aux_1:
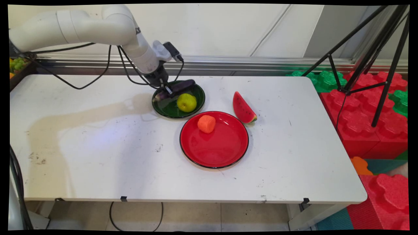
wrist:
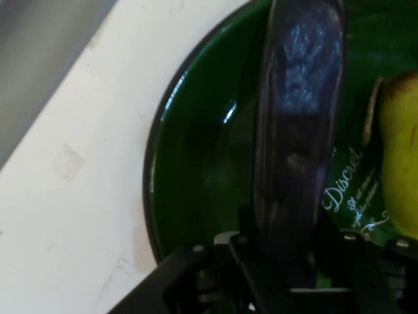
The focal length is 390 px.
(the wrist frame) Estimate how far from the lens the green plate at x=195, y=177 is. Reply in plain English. The green plate at x=195, y=177 appears at a camera distance of 23.4 cm.
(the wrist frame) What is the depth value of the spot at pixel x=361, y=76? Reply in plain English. The z-distance from the camera to the spot at pixel x=361, y=76 is 23.0 cm.
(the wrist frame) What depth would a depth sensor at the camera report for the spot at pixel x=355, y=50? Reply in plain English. The distance from the camera to the spot at pixel x=355, y=50 comes out to 23.0 cm.
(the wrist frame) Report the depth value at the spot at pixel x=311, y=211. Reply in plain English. The distance between the lens and the spot at pixel x=311, y=211 is 15.3 cm.
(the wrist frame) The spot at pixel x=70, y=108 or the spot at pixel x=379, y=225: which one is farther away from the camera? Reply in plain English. Given the spot at pixel x=70, y=108 and the spot at pixel x=379, y=225, the farther one from the lens is the spot at pixel x=70, y=108.
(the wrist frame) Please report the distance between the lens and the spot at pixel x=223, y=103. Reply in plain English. The camera is separated from the spot at pixel x=223, y=103 by 23.5 cm.
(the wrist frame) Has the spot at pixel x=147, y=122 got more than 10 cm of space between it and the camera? yes
